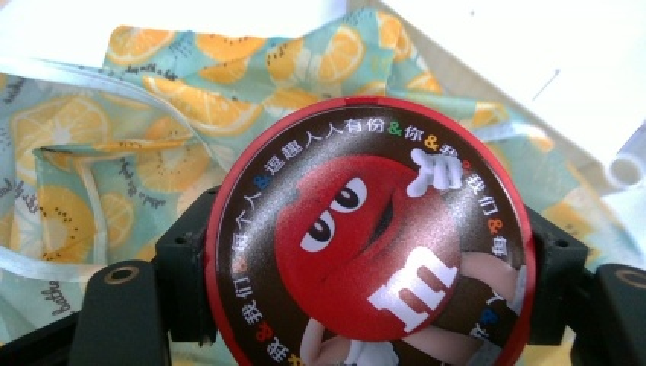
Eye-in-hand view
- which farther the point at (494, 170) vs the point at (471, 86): The point at (471, 86).
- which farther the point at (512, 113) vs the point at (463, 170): The point at (512, 113).
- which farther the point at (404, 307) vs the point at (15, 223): The point at (15, 223).
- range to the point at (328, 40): 16.1 centimetres.
